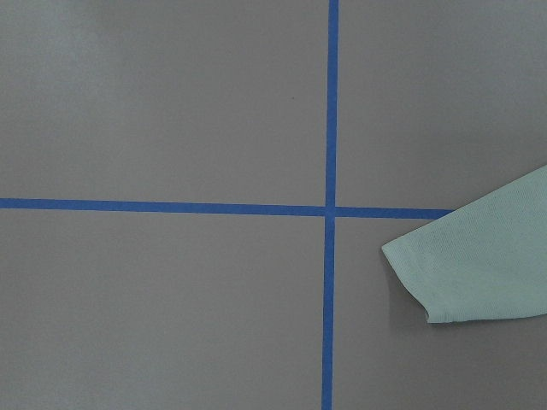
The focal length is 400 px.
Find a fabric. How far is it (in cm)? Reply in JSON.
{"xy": [473, 265], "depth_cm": 38.4}
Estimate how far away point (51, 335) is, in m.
0.389
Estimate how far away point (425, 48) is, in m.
0.399
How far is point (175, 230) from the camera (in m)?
0.393
